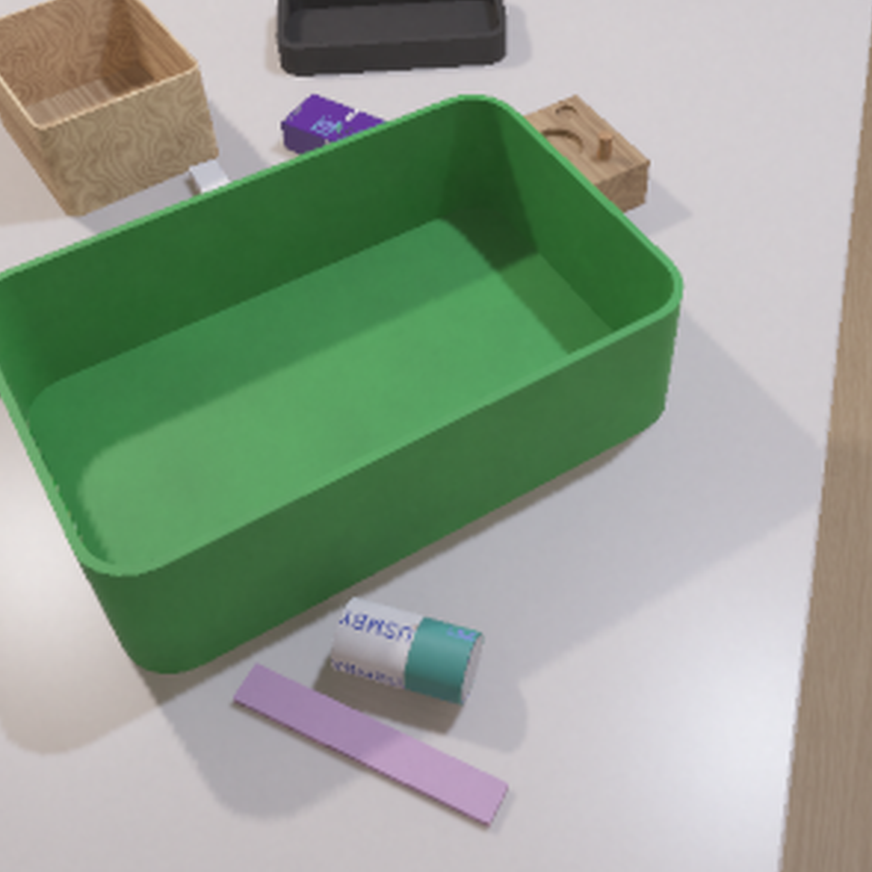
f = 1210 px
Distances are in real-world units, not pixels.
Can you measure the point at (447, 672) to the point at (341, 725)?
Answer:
55 millimetres
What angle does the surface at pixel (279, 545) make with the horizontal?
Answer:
90°
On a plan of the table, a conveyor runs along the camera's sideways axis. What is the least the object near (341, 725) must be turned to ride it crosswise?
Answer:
59°
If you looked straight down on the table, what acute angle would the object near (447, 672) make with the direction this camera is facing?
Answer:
67°
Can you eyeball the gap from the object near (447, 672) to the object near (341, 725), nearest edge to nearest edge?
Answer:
12 millimetres
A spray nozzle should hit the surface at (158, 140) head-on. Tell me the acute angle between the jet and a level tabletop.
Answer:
0°
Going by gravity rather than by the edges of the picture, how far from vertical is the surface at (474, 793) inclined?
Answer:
89°
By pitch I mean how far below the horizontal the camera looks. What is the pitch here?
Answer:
53°
